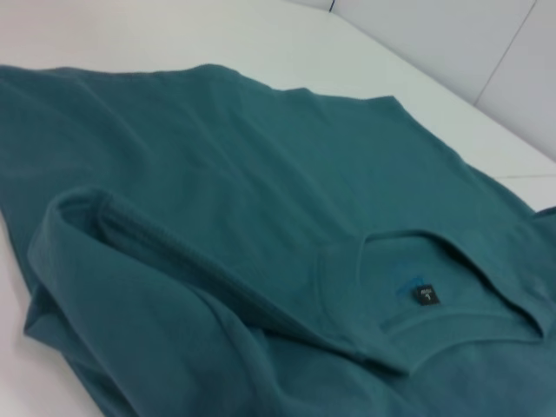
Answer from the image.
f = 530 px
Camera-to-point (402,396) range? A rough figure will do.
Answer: 28 cm
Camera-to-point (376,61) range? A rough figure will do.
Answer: 90 cm
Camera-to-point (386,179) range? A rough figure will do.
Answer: 51 cm
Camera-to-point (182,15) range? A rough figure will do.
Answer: 72 cm
